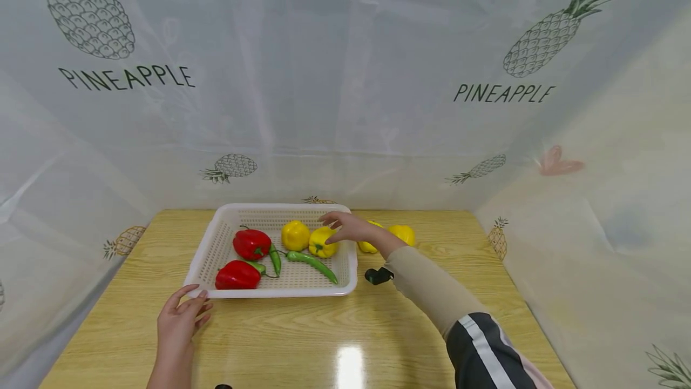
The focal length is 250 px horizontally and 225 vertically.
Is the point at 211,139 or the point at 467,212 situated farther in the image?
the point at 467,212

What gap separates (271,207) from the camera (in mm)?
678

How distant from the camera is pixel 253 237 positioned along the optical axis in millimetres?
605

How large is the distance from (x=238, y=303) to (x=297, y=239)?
7.88 inches

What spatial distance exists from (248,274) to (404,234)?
15.53 inches

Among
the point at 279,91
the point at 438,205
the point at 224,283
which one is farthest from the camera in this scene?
the point at 438,205

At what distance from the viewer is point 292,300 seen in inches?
22.11

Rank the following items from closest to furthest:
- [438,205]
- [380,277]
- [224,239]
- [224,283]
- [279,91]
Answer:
[279,91], [380,277], [224,283], [224,239], [438,205]

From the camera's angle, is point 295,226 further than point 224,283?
Yes

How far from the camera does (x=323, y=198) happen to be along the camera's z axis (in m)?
0.711

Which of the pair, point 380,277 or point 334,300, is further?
point 334,300

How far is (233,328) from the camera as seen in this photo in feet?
1.704

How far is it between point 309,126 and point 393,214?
1.418 ft

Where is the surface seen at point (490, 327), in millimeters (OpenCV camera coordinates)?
(186, 189, 315)

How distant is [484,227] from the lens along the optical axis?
76.6 cm

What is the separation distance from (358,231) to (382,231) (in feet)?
0.154

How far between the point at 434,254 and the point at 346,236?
1.026 ft

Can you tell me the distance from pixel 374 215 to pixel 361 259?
16.1 centimetres

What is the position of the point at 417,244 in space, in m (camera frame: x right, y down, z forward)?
(0.207, 0.161, 0.706)

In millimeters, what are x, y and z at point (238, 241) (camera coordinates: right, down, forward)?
(-262, 128, 606)

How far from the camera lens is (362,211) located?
2.609 feet

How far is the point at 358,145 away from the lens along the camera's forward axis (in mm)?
515

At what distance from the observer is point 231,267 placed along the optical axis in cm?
54.9
